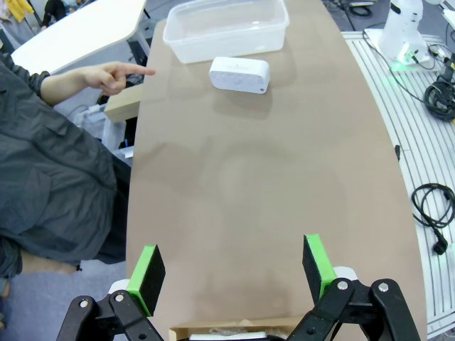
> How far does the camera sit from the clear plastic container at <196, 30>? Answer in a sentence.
The clear plastic container at <196, 30> sits 73.8 cm from the camera.
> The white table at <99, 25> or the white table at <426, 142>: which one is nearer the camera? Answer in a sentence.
Of the two, the white table at <99, 25> and the white table at <426, 142>, the one nearest the camera is the white table at <426, 142>.
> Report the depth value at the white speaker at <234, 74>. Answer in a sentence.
In camera coordinates, the white speaker at <234, 74> has a depth of 55.1 cm.
